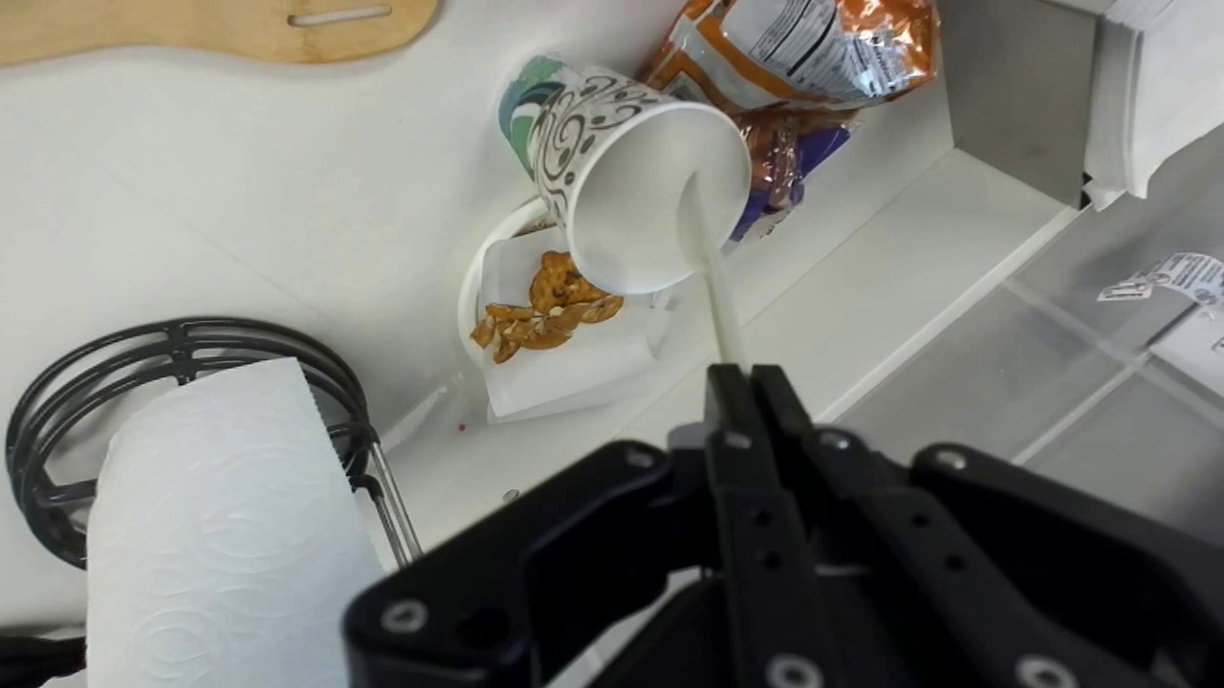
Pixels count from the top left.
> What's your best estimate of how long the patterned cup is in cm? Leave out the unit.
11.0
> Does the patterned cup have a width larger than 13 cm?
no
